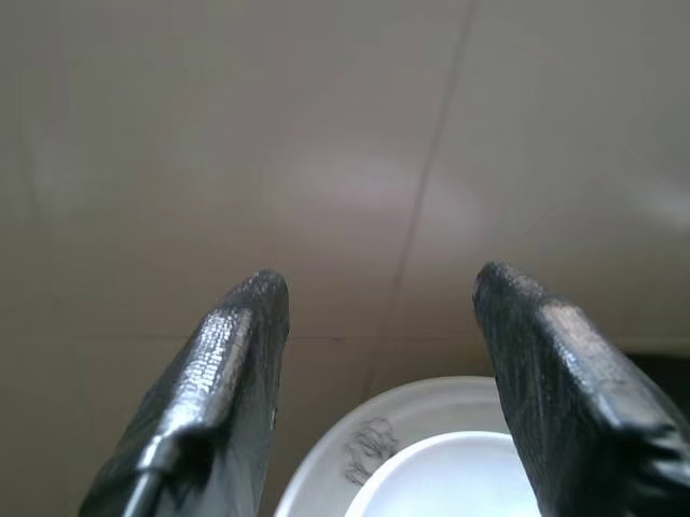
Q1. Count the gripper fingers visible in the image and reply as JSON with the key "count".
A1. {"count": 2}

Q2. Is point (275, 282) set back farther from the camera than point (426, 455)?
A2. no

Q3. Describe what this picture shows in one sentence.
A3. Two dark gripper fingers reach over a glossy beige surface with thin seam lines, with a round white dish resting on a larger pale dish that has a grey design on its rim.

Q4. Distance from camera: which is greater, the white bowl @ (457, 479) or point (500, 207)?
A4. point (500, 207)

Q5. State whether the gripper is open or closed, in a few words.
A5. The gripper is open.

